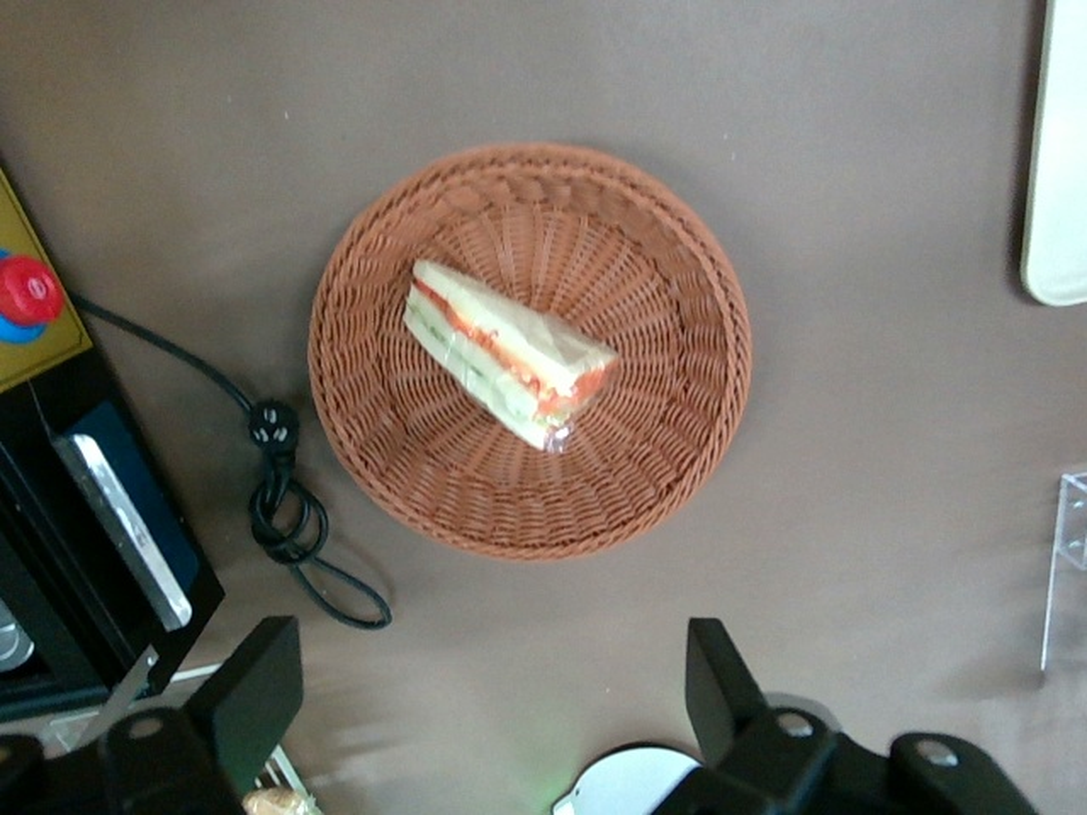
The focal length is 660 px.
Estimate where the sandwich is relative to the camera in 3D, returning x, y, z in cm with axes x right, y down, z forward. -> (-2.5, -3.7, 38.6)
